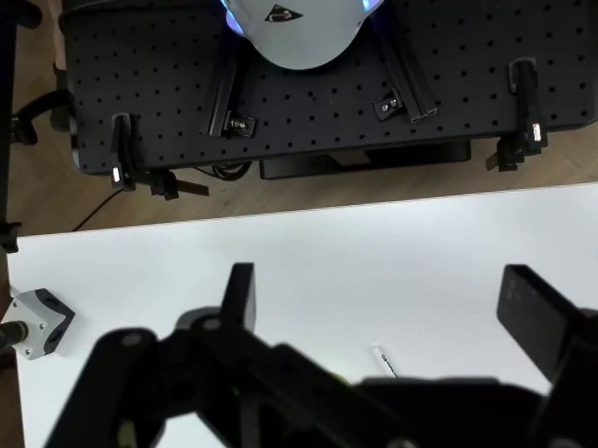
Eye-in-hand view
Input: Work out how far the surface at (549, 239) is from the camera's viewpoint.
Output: Around 56.9 cm.
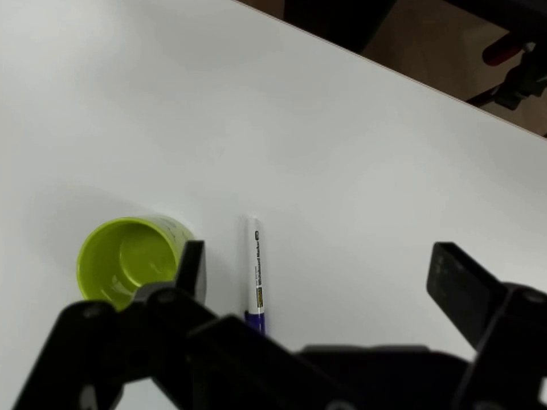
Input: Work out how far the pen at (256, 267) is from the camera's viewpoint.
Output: Around 41.2 cm.
